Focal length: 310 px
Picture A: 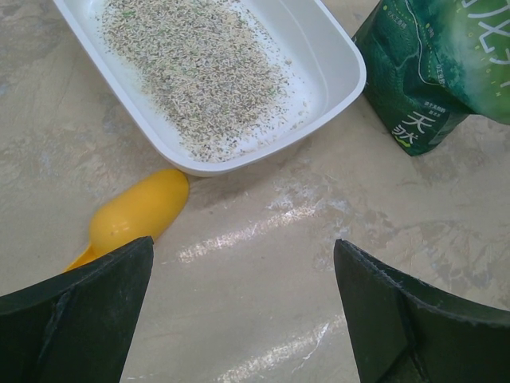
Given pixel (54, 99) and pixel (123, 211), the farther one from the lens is pixel (54, 99).
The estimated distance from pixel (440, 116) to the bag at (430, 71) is 6 cm.
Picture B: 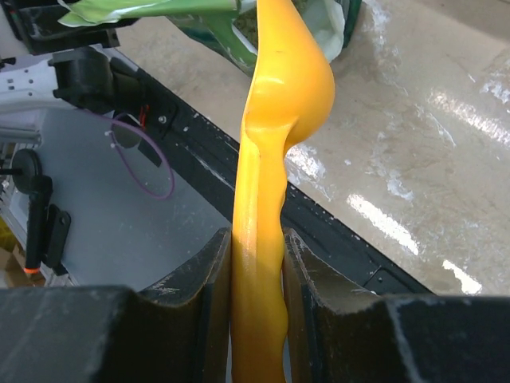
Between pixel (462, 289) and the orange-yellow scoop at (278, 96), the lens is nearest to the orange-yellow scoop at (278, 96).
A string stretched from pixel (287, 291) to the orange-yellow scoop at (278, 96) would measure 9 cm.
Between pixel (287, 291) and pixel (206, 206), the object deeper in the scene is pixel (206, 206).
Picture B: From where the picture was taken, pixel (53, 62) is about 45 cm away.
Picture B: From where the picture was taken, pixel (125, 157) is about 61 cm away.
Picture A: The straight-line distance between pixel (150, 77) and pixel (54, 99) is 11 cm.
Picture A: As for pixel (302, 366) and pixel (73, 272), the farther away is pixel (302, 366).
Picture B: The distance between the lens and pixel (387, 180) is 40 cm.
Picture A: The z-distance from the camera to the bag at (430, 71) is 33 cm.
